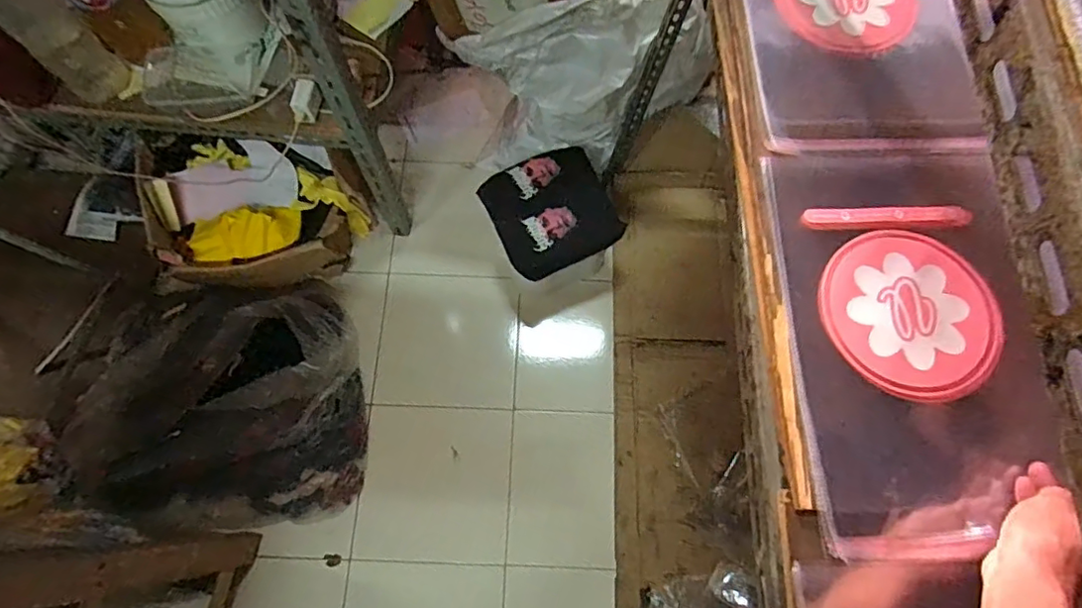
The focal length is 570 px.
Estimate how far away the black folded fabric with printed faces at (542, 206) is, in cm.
120.5
